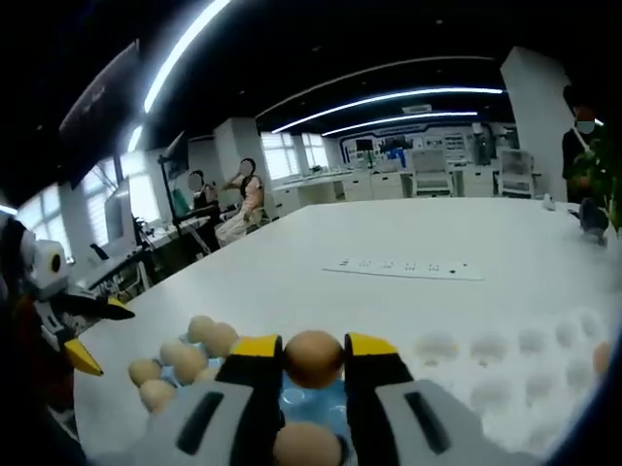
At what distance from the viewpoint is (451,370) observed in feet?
0.42

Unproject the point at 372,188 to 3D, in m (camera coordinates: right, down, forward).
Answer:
(0.727, -0.637, 2.389)

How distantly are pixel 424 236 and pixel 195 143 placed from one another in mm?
5060

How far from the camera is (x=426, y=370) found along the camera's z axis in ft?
0.46

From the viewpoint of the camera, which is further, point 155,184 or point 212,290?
point 155,184

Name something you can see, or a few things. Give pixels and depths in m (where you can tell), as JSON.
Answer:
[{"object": "white tray", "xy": [525, 364]}, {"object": "blue egg tray", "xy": [309, 400], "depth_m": 0.124}]

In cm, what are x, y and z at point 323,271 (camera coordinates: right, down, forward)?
(1.8, 5.8, 37.9)

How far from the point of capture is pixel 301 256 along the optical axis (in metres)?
0.47

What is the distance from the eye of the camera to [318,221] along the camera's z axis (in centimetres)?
72.9

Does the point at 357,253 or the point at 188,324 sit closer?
the point at 188,324

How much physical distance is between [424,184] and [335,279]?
2162 millimetres

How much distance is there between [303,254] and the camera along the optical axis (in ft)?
1.55

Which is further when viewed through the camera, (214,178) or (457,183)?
(214,178)

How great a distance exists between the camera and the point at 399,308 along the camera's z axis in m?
0.23

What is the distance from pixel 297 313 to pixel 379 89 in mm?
4937

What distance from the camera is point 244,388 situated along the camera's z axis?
0.05 meters

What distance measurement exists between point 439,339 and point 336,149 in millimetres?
6498

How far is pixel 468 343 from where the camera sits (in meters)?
0.14
